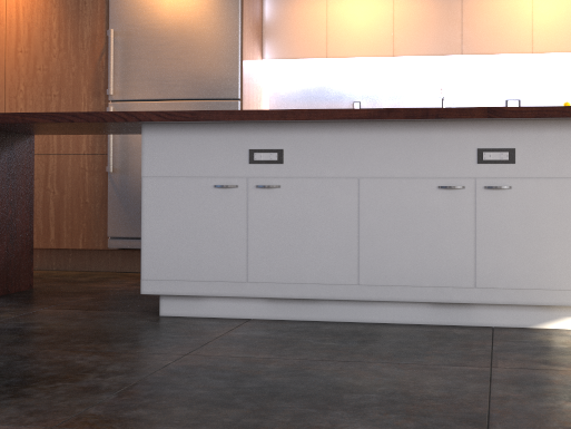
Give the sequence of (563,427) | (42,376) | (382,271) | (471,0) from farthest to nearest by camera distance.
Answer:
(471,0) → (382,271) → (42,376) → (563,427)

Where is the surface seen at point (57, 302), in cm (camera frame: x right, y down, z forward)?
(-120, 46, 522)

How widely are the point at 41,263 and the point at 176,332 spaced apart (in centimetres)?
320

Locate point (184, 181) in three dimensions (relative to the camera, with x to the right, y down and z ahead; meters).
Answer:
(-0.47, -0.16, 4.61)

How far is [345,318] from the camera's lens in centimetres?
453

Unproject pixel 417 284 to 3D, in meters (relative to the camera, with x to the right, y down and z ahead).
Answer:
(0.59, 0.31, 4.39)

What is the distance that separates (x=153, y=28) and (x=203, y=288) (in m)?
2.75

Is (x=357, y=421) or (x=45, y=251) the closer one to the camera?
(x=357, y=421)

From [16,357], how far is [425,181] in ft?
6.20

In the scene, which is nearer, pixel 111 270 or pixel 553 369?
pixel 553 369

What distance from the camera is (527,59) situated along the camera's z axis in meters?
7.06

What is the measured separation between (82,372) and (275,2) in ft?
14.6

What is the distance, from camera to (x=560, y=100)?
7.02 meters

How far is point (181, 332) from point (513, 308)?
146cm

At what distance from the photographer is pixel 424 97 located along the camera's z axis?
7.22 metres

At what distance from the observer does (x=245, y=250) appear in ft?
15.0

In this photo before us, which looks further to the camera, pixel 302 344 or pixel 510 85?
pixel 510 85

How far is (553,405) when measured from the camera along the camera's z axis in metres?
2.85

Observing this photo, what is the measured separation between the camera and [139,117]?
452 centimetres

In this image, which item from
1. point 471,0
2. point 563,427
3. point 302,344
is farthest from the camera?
point 471,0

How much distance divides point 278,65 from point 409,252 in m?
3.37

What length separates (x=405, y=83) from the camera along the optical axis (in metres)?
7.25

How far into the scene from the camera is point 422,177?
4377mm
